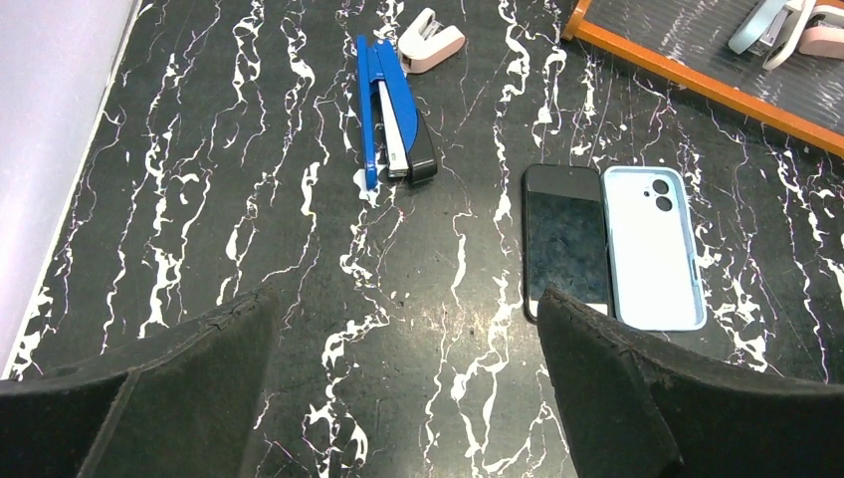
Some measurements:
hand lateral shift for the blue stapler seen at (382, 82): left by 2.7 centimeters
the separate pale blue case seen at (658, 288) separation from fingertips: 31.3 centimeters
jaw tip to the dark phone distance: 26.2 centimeters
